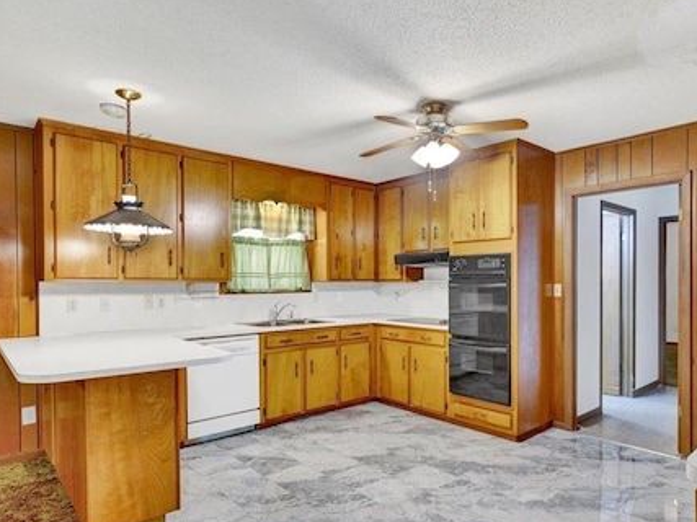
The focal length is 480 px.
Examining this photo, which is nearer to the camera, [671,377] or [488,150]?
[488,150]

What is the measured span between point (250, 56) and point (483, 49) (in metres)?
1.14

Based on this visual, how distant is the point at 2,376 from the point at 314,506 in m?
2.50

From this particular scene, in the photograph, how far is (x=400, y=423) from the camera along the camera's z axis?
14.0ft

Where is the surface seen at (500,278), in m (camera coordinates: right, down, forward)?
(1.23, 0.14, 3.80)

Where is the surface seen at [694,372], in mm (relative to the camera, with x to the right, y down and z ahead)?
(2440, 787, 3174)

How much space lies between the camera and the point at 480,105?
2996 millimetres

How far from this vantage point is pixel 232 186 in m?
4.44

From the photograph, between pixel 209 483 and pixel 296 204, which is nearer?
pixel 209 483

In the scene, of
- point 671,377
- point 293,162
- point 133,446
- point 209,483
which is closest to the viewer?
point 133,446

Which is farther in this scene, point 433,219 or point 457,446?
point 433,219

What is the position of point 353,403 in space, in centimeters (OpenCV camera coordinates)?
(6, 147, 487)

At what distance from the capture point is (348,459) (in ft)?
11.3

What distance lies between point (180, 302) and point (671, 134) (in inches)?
164

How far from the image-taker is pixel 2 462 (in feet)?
11.7

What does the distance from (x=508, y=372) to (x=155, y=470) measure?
258 centimetres

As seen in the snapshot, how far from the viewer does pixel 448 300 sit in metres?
4.67

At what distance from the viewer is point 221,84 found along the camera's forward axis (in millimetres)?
2829

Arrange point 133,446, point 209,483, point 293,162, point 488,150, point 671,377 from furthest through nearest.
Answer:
point 671,377
point 293,162
point 488,150
point 209,483
point 133,446

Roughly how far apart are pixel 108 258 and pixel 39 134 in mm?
958

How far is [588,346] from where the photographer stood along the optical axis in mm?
4194

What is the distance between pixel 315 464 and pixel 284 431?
0.84 metres

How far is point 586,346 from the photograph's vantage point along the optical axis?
13.7 feet
